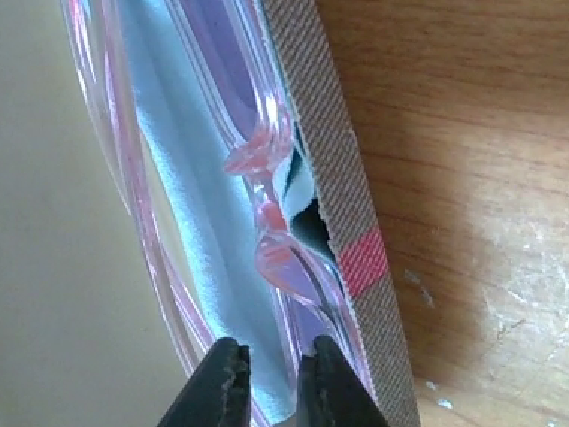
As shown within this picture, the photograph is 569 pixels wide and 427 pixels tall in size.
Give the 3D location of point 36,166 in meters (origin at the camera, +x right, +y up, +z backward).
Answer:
(-0.055, 0.010, -0.128)

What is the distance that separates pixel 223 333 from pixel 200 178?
4.0 centimetres

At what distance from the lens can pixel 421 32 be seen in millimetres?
108

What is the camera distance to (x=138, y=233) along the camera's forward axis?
145 millimetres

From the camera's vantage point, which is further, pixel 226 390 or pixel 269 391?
pixel 269 391

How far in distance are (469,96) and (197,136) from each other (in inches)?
2.24

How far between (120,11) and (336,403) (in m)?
0.088

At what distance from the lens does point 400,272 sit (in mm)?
137

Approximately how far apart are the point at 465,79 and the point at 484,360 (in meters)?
0.066

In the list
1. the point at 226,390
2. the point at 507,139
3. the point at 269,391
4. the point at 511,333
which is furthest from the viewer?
the point at 269,391

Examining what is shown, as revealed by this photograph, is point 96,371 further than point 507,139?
Yes

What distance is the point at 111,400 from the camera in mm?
143

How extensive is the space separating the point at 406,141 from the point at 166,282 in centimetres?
7.1

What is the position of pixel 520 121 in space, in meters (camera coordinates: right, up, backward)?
(0.043, 0.017, -0.107)

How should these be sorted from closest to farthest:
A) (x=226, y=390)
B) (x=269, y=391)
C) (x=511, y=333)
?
(x=226, y=390)
(x=511, y=333)
(x=269, y=391)

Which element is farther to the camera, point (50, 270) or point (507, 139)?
point (50, 270)

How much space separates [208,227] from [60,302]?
3.7cm

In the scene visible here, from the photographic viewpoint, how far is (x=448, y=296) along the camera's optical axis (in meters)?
0.134

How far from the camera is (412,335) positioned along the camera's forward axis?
0.474 ft

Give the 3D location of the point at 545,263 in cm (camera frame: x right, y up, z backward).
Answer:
(5.1, -1.0, -11.8)

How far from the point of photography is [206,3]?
10.9cm

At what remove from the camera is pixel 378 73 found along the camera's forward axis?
11.6 cm

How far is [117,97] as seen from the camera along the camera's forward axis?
0.128 m
